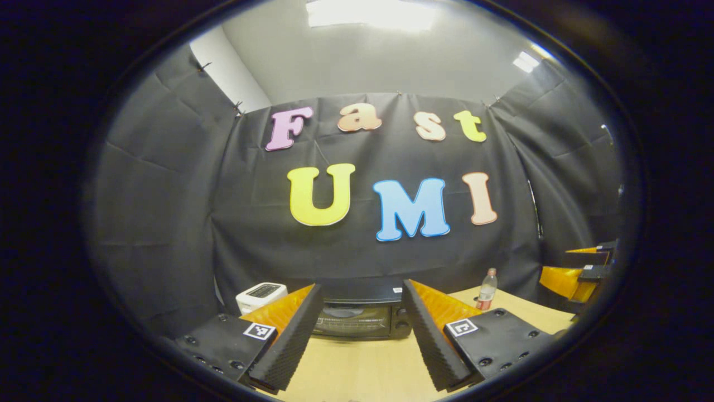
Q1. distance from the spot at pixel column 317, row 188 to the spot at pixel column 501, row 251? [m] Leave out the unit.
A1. 1.039

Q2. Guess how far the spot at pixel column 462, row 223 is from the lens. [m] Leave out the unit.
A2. 0.756

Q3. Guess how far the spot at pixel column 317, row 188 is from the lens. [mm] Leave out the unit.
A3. 877

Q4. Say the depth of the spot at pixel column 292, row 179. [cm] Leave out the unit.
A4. 88.9

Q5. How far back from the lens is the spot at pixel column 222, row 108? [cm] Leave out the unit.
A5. 92.9

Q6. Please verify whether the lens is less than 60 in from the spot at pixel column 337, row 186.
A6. yes

